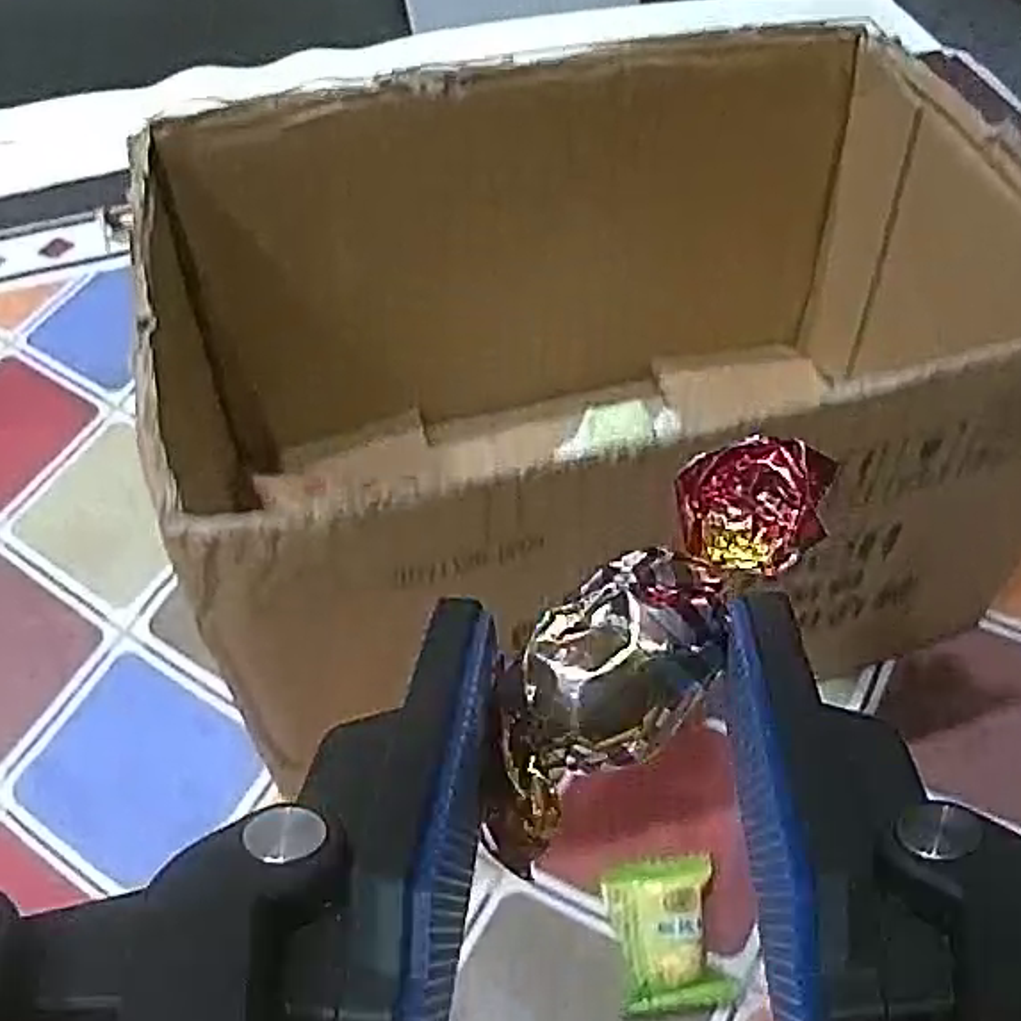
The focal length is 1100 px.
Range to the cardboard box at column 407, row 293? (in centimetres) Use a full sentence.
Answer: The cardboard box at column 407, row 293 has a depth from the camera of 34.9 cm.
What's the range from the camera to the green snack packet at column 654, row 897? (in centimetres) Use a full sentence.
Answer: The estimated depth of the green snack packet at column 654, row 897 from the camera is 27.1 cm.
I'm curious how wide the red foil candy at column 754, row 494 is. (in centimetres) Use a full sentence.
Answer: The true width of the red foil candy at column 754, row 494 is 1.7 cm.
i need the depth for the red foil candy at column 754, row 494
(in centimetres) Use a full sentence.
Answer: The red foil candy at column 754, row 494 appears at a camera distance of 12.3 cm.
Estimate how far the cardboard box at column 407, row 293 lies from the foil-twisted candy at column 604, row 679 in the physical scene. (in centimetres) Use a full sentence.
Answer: A string stretched from the foil-twisted candy at column 604, row 679 to the cardboard box at column 407, row 293 would measure 25.1 cm.
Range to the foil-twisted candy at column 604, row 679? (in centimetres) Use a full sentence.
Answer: The depth of the foil-twisted candy at column 604, row 679 is 11.2 cm.
